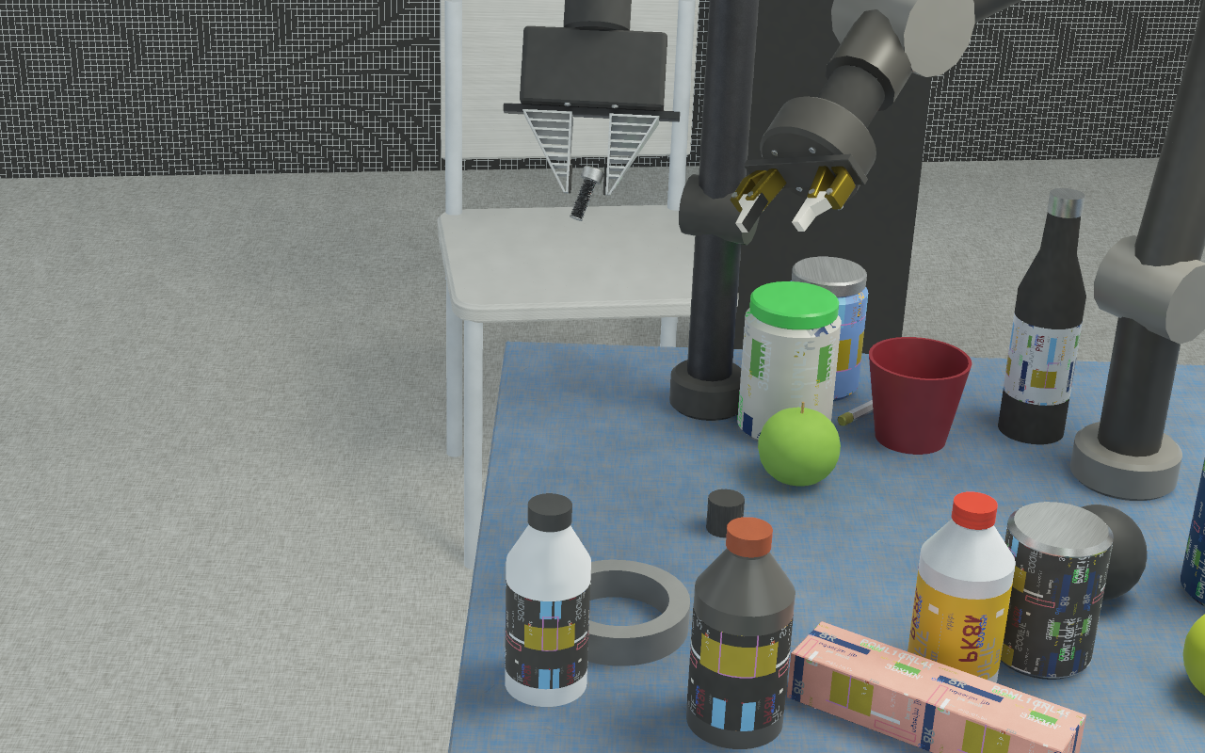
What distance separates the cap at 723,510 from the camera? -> Roughly 1.43 m.
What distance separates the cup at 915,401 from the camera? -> Roughly 1.56 m.
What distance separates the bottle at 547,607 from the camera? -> Roughly 1.19 m.
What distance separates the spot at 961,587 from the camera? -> Roughly 1.21 m.
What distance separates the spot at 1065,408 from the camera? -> Roughly 1.61 m.
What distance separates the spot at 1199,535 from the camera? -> Roughly 1.36 m.
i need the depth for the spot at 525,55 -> The spot at 525,55 sits about 1.26 m away.
